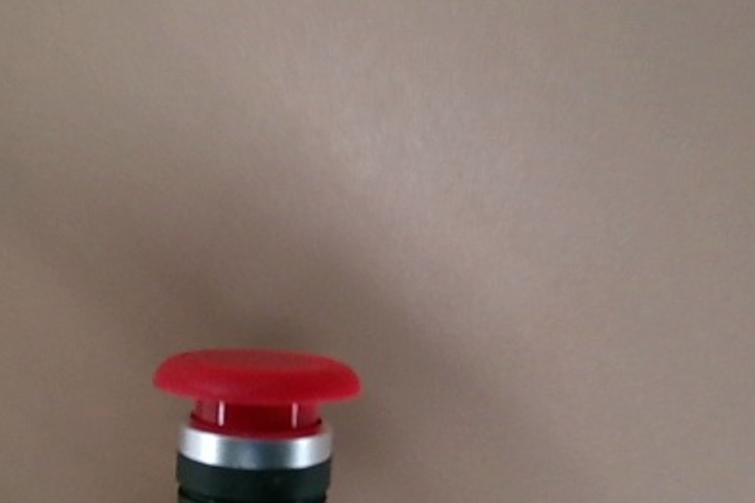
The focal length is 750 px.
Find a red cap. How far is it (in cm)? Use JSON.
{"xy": [253, 392], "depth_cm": 13.4}
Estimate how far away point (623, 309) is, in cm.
28.0
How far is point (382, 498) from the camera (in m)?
0.297
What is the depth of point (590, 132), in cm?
26.9
